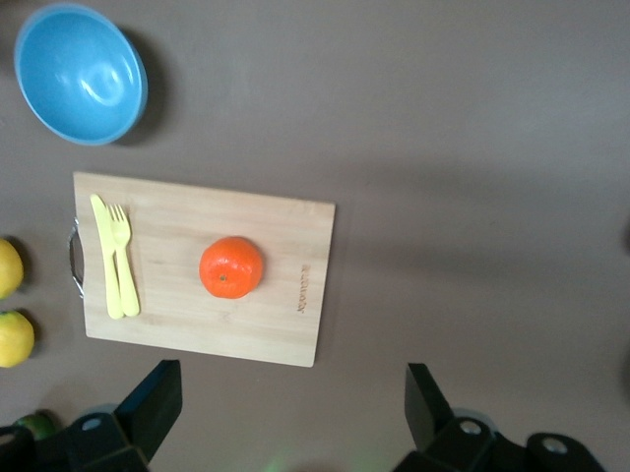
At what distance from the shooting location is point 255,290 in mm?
510

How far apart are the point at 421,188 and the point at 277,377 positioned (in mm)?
340

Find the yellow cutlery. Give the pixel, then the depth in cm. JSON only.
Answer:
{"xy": [125, 274], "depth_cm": 50.4}

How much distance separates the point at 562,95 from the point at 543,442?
0.463m

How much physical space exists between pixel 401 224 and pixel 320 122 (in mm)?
163

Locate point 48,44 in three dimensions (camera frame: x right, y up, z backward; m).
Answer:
(-0.292, 0.212, -0.410)

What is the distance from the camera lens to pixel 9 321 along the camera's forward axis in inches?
20.42

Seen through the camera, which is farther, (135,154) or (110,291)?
(110,291)

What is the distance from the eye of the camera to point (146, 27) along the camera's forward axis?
431 mm

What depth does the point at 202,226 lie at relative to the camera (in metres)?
0.486

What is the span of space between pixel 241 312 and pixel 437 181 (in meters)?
0.309

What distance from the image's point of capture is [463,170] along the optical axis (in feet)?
1.531

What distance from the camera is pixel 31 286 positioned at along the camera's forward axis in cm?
53.4

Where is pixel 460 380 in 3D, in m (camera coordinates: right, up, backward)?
(0.208, -0.205, -0.555)

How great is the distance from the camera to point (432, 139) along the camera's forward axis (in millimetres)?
457

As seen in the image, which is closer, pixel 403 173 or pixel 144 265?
pixel 403 173

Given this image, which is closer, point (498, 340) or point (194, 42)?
point (194, 42)

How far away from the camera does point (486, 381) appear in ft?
1.816
